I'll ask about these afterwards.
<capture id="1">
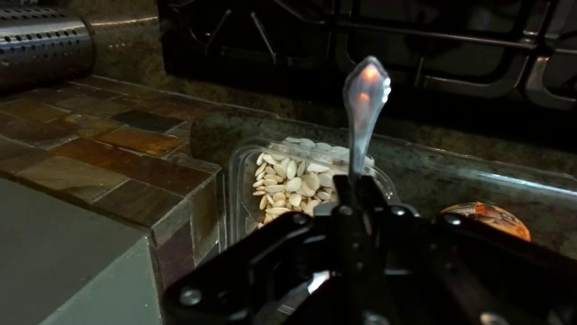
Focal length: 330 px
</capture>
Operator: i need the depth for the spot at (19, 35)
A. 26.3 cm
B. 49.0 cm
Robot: B.
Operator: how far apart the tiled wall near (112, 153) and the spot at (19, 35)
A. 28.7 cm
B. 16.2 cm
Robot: A.
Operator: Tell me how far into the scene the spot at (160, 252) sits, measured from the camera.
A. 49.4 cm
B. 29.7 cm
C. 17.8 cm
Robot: B.
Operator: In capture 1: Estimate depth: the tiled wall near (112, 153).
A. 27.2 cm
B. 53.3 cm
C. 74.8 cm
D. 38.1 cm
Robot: D.
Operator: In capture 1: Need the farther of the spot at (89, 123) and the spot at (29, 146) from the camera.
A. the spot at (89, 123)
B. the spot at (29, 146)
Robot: A.
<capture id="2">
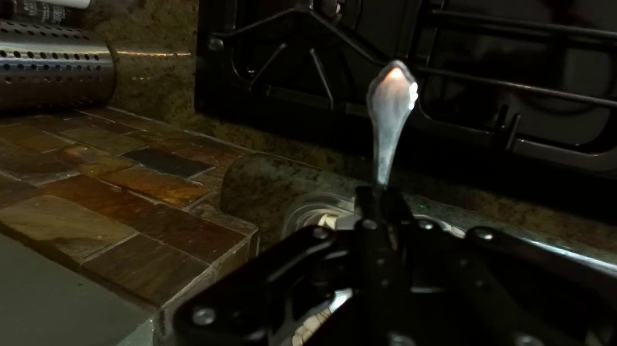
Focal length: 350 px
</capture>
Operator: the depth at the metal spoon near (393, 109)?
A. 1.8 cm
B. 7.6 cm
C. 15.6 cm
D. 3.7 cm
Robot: C.
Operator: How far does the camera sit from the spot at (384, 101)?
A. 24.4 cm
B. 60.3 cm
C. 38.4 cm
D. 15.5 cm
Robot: D.
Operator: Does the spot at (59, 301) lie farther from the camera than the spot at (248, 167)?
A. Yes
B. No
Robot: B.
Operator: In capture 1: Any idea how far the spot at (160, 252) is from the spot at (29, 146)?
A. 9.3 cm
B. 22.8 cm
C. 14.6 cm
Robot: B.
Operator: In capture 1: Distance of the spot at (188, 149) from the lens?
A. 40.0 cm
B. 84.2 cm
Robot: A.
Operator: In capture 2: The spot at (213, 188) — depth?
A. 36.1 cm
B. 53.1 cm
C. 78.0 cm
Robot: A.
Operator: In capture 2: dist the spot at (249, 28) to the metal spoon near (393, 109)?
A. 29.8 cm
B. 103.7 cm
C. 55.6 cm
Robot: A.
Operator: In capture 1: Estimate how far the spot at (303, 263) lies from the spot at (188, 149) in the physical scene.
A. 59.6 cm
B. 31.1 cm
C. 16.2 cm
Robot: B.
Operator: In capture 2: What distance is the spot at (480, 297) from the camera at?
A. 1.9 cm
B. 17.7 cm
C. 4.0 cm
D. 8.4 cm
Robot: D.
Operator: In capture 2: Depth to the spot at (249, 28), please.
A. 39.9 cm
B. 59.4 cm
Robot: A.
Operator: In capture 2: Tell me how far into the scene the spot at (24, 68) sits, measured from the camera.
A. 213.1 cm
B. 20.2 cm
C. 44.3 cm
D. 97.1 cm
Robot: C.
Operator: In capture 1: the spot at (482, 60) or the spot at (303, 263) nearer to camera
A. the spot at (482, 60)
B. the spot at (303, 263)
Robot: B.
